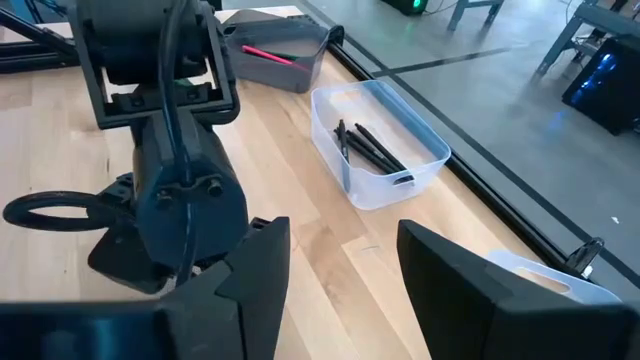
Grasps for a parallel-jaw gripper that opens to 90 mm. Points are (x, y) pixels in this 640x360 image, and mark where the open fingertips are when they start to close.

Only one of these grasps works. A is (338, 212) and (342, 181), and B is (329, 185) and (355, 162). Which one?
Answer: B

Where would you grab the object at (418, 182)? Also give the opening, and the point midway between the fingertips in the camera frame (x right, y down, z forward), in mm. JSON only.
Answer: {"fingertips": [[339, 189], [358, 166]], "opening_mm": 54, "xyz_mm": [42, -3, 439]}

